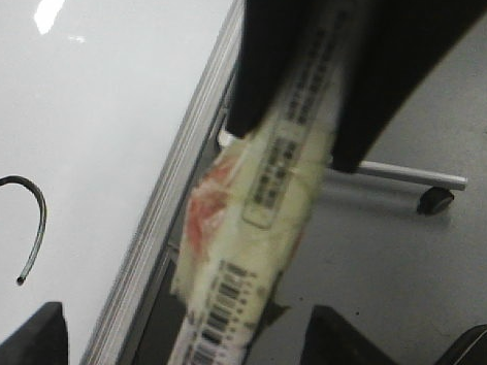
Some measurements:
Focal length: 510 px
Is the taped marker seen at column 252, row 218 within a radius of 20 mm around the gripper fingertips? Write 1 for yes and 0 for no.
0
